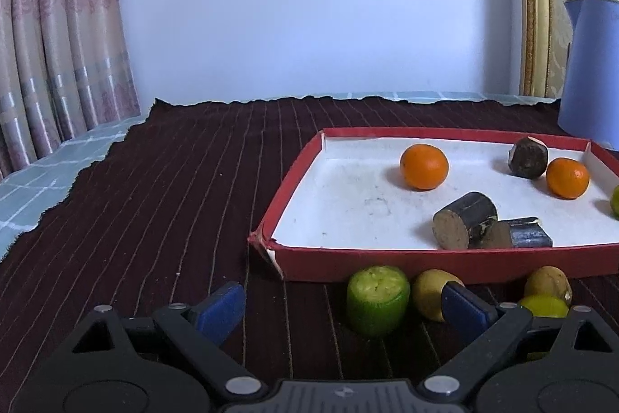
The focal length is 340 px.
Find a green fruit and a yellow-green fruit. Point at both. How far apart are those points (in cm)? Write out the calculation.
Green fruit: at (378, 292), depth ≈ 16.5 cm
Yellow-green fruit: at (428, 286), depth ≈ 16.8 cm
Difference in the image plane ≈ 2.7 cm
Depth difference = 16.8 − 16.5 = 0.3 cm
Total distance = √(difference in the image plane² + depth difference²) = √(2.7² + 0.3²) = 2.7 cm
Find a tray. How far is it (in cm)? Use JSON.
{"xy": [342, 212], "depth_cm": 27.0}
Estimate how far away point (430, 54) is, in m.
0.81
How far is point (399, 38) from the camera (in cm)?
80.1
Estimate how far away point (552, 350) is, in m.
0.07
